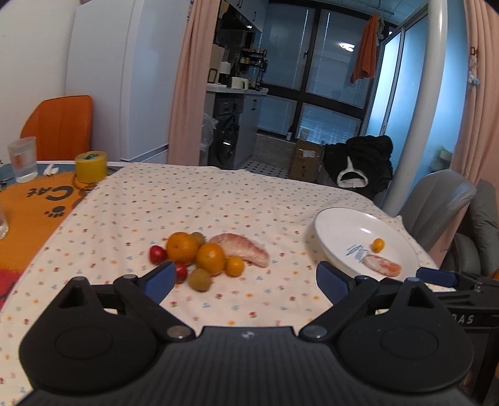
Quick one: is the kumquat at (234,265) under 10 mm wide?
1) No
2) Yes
1

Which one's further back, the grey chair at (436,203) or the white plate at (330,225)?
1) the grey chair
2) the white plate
1

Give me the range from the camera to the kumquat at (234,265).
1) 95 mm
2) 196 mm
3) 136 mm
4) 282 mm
4

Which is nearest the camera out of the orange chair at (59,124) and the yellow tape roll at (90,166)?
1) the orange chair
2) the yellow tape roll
2

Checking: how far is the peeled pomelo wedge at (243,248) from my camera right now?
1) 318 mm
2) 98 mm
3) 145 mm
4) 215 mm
1

